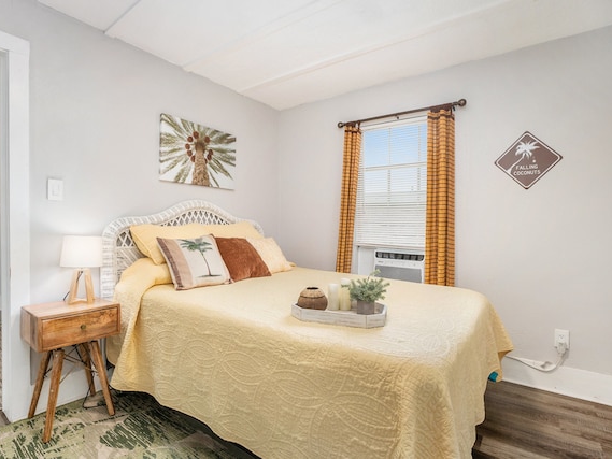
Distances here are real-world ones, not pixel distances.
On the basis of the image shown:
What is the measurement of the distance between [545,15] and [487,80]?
1.93 feet

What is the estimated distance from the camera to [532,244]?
2.62 meters

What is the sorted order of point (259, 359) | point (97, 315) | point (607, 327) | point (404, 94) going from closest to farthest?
point (259, 359)
point (97, 315)
point (607, 327)
point (404, 94)

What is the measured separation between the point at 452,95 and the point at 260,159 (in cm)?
203

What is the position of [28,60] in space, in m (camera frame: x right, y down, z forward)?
(-1.71, -1.04, 2.03)

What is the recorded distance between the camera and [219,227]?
9.80 feet

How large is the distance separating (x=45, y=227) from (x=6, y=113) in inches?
27.7

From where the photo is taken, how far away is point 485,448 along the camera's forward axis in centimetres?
179

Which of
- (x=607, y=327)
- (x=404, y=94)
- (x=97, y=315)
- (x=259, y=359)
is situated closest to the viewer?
(x=259, y=359)

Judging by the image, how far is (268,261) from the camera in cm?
288

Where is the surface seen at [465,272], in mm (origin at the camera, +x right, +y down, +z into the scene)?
(1356, 367, 2912)

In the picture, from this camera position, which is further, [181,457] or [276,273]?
[276,273]

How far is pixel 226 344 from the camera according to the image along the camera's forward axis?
1.59 m

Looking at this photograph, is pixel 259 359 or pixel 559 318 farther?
pixel 559 318

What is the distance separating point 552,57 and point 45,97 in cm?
355

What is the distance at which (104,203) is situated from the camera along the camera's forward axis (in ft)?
7.96

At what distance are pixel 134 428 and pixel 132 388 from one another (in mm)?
219

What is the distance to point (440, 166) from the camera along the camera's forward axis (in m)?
2.89

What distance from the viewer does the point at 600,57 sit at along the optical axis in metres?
2.40

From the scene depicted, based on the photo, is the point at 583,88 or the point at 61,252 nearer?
the point at 61,252

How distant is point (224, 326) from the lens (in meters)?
1.62

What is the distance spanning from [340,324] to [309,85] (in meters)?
2.62

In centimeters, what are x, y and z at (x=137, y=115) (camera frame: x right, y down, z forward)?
(-133, -90, 262)
